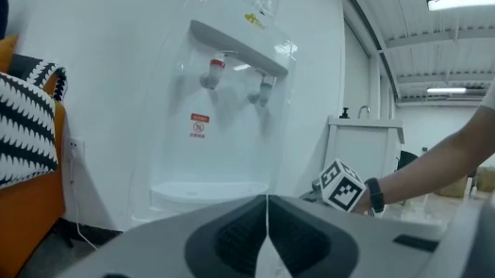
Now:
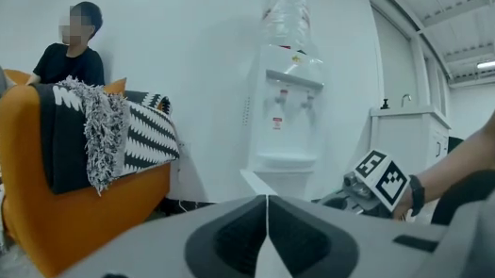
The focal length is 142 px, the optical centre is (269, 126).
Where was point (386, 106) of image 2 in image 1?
[345, 116]
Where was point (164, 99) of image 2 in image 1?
[59, 71]
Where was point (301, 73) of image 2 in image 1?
[256, 43]
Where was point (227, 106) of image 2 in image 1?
[140, 90]
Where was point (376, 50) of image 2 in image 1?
[341, 56]
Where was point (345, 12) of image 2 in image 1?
[318, 10]
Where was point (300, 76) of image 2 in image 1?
[253, 47]
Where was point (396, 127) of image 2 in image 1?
[356, 139]
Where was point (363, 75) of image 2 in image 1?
[325, 79]
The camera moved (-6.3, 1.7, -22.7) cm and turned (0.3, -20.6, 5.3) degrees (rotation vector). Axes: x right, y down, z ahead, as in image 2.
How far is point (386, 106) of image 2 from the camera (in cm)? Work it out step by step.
Same point in image 1: (345, 116)
Lens distortion: too large to triangulate
Depth by eye ≈ 99.9 cm
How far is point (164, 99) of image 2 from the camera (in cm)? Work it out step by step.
Same point in image 1: (59, 71)
Lens distortion: too large to triangulate
Depth by eye ≈ 62.8 cm
